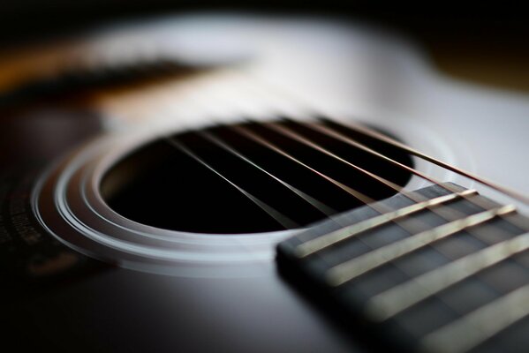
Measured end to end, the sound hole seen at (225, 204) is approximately 11.1 cm.
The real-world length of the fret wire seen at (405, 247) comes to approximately 4.7 cm.
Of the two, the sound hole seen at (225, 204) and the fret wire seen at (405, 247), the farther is the sound hole.
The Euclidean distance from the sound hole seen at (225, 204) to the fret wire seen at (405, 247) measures 10.6 cm.
